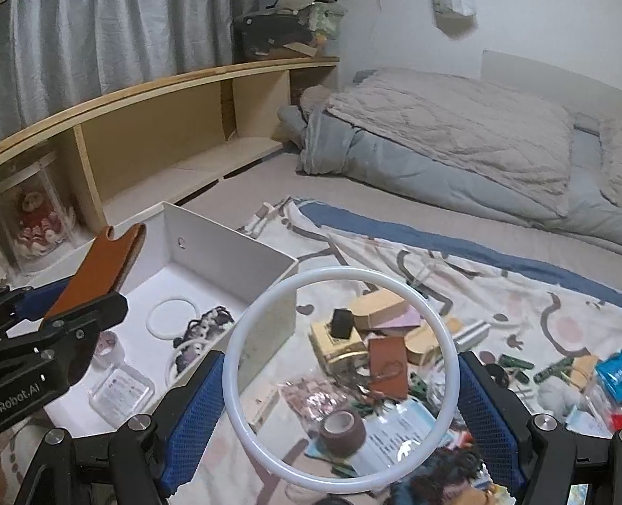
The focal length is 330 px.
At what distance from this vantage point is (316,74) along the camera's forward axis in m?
1.214

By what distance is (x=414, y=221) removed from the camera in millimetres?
677

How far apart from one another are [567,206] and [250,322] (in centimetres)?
80.4

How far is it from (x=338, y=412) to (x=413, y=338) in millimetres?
146

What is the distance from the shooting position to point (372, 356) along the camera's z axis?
1.203 feet

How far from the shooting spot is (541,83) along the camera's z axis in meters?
0.781

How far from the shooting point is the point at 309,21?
92.0 cm

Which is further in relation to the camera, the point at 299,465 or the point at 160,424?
the point at 299,465

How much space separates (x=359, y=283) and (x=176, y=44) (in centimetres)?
96.6

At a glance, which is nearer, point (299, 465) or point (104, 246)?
point (104, 246)

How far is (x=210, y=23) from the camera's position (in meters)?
0.926

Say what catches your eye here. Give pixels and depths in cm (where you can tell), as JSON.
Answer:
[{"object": "box", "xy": [228, 243], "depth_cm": 42.0}, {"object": "white ring", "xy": [339, 283]}, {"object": "patterned mat", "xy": [577, 328], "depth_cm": 35.4}]

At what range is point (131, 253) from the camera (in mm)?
172

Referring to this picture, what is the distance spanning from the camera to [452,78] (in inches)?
34.79

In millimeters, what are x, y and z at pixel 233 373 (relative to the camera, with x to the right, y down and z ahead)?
(-27, 40, 103)

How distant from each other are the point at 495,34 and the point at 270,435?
1232mm

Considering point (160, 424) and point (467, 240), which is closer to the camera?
point (160, 424)

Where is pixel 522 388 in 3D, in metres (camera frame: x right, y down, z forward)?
(0.237, 0.153, 0.290)
